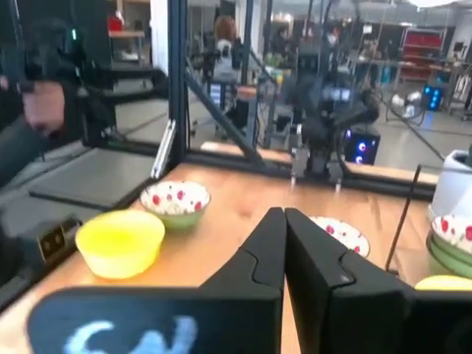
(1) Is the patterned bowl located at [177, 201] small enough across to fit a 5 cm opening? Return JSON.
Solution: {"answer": false}
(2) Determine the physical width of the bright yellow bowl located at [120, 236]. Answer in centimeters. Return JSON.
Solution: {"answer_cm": 11.6}
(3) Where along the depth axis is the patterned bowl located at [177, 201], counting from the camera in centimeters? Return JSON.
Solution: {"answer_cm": 60.4}
